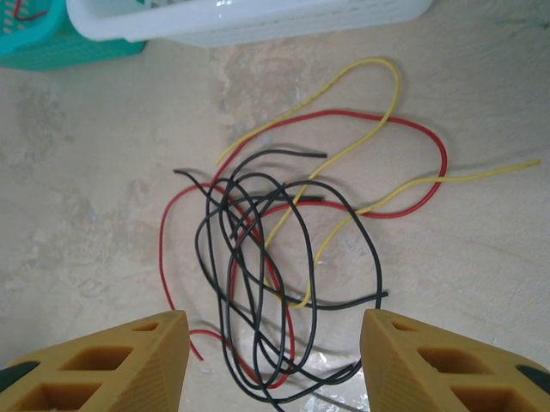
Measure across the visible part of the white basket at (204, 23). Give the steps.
Real span ≈ 21.4 cm
Opposite edges: (73, 23), (385, 23)
Span in pixels = 385 − 73 = 312 px
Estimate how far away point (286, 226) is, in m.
0.27
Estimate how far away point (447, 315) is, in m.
0.21
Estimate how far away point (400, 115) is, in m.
0.23
